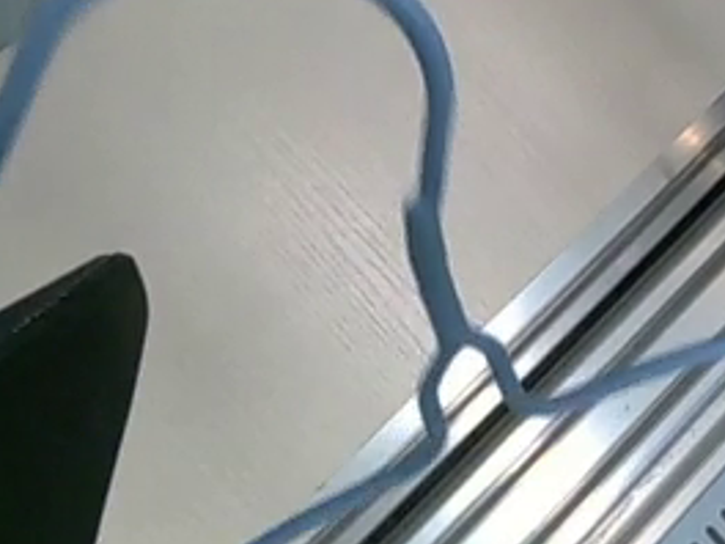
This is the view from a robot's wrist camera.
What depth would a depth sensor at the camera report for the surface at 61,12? 46.0 cm
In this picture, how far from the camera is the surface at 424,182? 48.4 cm
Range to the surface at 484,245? 49.4 cm
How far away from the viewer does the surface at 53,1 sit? 45.9 cm
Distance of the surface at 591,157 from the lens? 50.1 cm
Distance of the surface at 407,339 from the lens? 48.9 cm
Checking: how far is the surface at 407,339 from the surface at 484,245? 5.5 cm
